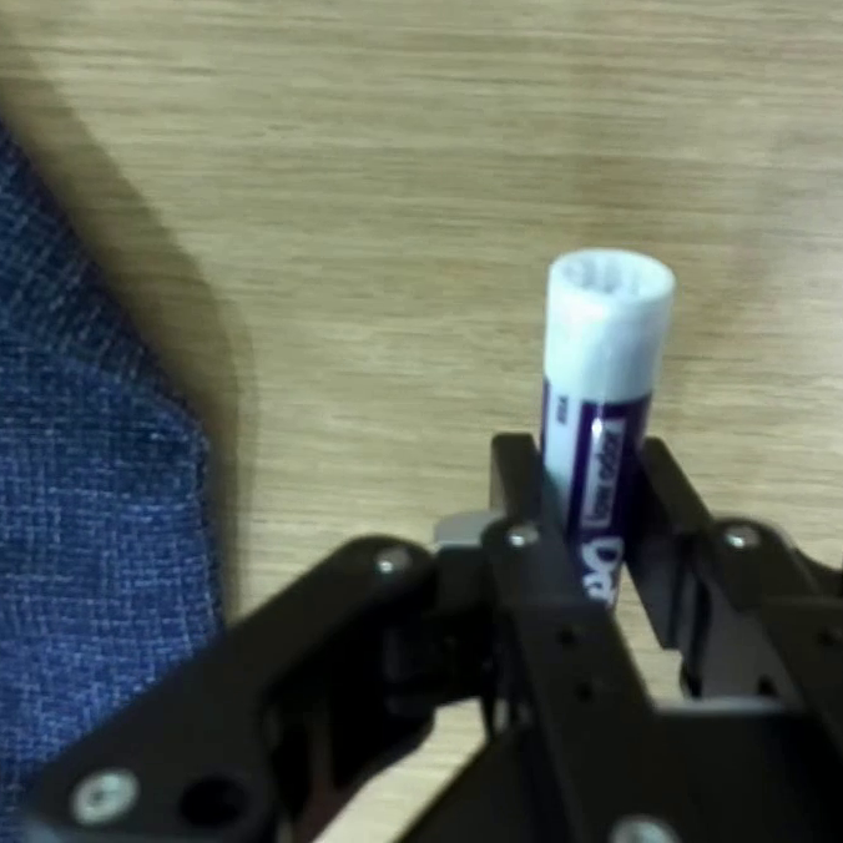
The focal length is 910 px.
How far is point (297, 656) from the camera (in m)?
0.101
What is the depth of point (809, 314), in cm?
19.7
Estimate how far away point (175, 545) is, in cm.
21.1
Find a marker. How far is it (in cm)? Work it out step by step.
Position in the image: (610, 286)
Edges: (543, 417), (644, 432)
Apparent size = sqrt((644 - 543)**2 + (432 - 417)**2) = 102 px
True size ~ 1.6 cm
Distance = focal length * true size / apparent size = 910 * 1.6 / 102 = 14.3 cm
